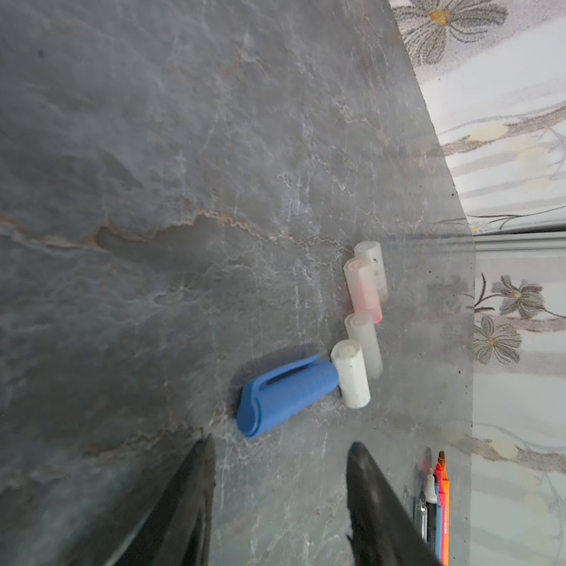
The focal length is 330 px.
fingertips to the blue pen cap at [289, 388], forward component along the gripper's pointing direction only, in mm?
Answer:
Approx. 33 mm.
